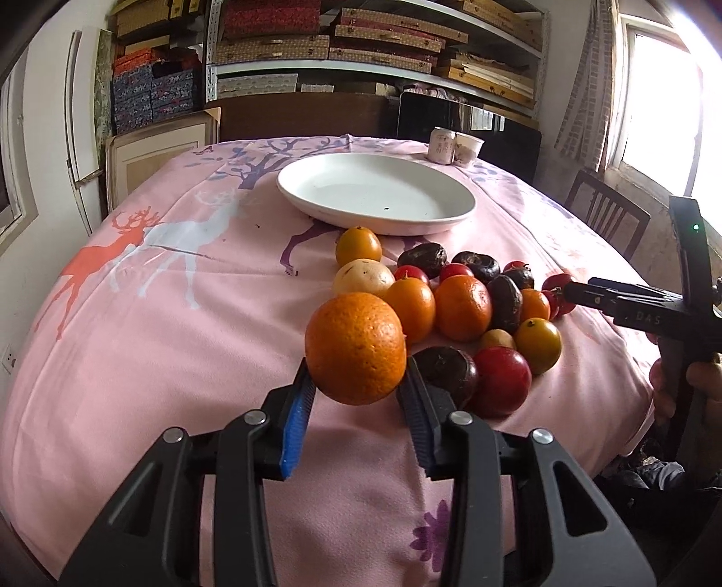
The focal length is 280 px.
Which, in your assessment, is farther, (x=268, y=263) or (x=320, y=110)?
(x=320, y=110)

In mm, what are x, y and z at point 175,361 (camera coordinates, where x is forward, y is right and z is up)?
(142, -112, -39)

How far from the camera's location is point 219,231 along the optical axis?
0.873 ft

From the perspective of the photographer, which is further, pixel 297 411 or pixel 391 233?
pixel 391 233

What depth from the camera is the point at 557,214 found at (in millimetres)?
445

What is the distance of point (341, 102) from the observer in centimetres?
109.0

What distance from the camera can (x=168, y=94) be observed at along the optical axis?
86.5cm

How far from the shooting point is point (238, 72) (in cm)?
90.4

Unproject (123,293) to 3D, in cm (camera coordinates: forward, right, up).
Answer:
(17.2, -19.6, 0.3)

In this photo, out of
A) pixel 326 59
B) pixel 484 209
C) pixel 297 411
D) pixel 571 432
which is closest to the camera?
pixel 297 411

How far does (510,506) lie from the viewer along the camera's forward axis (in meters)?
0.088

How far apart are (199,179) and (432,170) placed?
392 mm

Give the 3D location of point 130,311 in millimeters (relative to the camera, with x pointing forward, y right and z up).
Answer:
(161, -174, -11)

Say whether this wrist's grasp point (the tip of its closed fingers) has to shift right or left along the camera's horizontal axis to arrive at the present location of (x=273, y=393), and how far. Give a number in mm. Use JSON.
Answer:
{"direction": "left", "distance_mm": 29}

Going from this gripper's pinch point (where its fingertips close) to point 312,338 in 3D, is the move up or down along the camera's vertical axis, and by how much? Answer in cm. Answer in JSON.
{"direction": "up", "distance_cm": 2.0}

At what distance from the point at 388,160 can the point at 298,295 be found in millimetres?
332

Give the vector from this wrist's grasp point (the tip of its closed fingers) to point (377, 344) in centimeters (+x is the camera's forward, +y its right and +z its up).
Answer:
(-3.5, 0.7, 1.8)

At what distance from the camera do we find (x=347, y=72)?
3.505 ft

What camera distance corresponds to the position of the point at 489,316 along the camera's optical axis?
170 mm

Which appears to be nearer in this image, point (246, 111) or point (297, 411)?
point (297, 411)

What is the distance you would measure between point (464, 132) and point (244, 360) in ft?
4.992

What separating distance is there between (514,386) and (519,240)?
0.275 metres

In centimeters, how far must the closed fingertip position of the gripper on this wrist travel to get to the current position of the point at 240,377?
6.9

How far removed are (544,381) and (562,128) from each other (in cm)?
181.7

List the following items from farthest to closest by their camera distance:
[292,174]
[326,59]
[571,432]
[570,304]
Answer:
[326,59] → [292,174] → [570,304] → [571,432]

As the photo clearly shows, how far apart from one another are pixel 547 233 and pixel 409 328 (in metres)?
0.369

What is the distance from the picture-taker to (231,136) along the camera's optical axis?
105.5 centimetres
